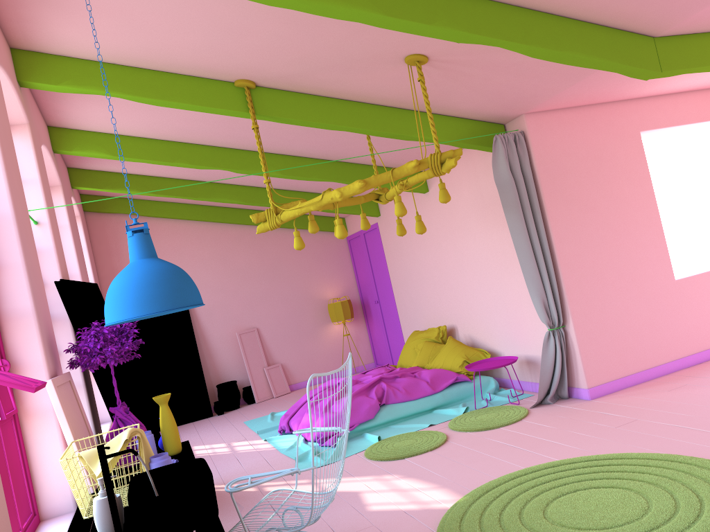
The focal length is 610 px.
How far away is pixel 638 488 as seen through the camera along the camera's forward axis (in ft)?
12.1

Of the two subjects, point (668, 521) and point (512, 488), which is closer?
point (668, 521)

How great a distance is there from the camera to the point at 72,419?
140 inches

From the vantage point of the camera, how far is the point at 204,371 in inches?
424

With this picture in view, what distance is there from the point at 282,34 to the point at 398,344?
6723mm

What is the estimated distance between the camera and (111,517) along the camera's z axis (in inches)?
102

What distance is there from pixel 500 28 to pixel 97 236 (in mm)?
8302

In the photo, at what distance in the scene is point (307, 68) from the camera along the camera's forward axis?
17.2 feet

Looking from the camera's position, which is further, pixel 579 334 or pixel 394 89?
pixel 579 334

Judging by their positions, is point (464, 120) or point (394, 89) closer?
point (394, 89)

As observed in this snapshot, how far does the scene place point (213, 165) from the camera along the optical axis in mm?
7451

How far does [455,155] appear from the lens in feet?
16.2

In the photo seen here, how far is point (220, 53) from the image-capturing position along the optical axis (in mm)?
5019

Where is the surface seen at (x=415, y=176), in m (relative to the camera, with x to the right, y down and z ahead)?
(0.53, -0.84, 5.33)

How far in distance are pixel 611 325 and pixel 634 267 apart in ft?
2.26

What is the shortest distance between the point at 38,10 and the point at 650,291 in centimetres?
612

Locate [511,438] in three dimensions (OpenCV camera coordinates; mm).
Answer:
(1383, 1461, 5437)

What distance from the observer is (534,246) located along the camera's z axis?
6.15 metres

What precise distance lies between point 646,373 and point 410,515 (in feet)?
11.3

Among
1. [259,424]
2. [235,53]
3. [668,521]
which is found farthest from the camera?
[259,424]

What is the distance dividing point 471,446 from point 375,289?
18.6 ft

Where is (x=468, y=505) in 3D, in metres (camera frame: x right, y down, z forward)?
(0.74, 1.52, 4.02)

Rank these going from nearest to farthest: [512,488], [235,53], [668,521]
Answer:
[668,521] < [512,488] < [235,53]
